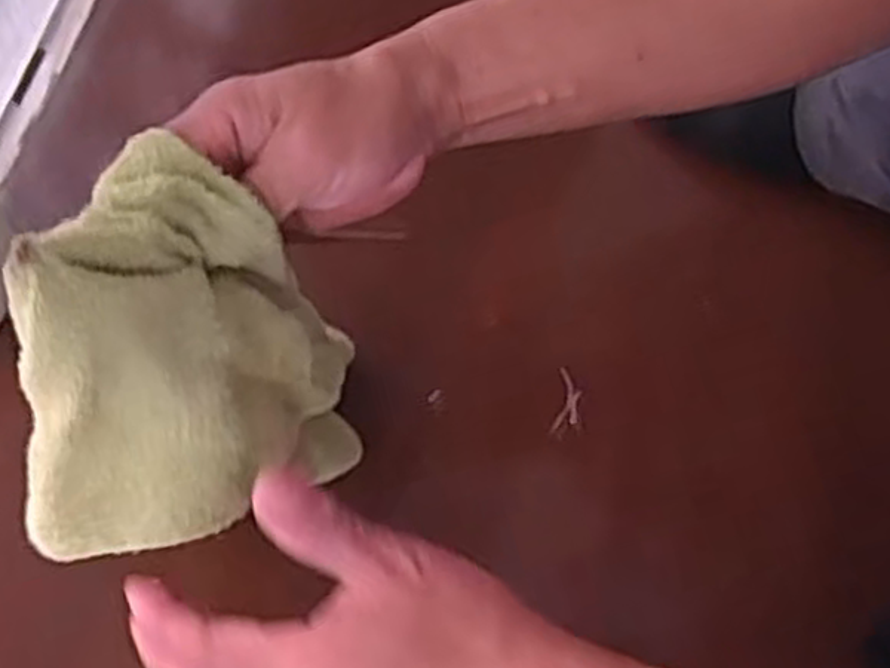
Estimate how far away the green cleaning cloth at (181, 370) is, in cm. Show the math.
Edge pixels: (160, 126), (160, 549)
Physical span ≈ 14.0 cm
Span in the image = 549 − 126 = 423 px
Focal length ≈ 1090 px
Distance = focal length × physical span / span in the image = 1090 × 14.0 / 423 = 36.1 cm
